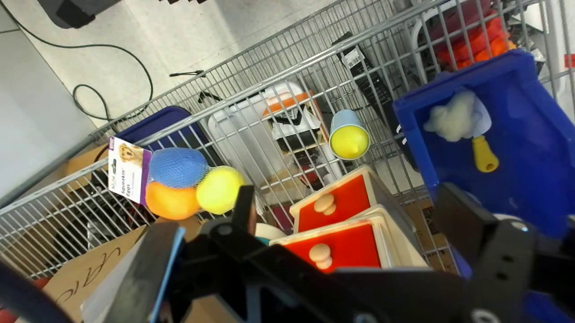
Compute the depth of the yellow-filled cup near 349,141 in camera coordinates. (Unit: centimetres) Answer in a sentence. From the lens, the yellow-filled cup near 349,141 is about 39.1 cm away.
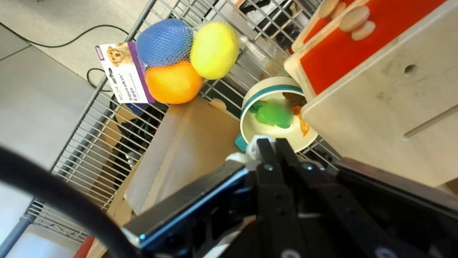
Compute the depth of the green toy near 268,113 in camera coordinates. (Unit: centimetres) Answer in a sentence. From the lens, the green toy near 268,113 is about 42.4 cm away.
